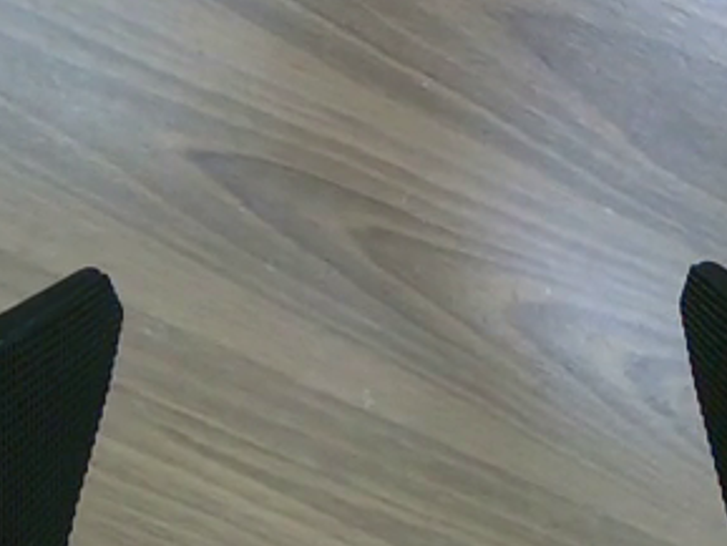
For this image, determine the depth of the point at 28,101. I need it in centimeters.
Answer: 23.9 cm
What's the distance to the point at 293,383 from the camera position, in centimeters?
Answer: 26.8 cm
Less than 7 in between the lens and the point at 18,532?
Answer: yes
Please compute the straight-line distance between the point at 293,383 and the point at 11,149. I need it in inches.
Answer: 3.6 in
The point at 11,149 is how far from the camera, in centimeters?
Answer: 24.4 cm
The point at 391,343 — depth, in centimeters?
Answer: 26.3 cm
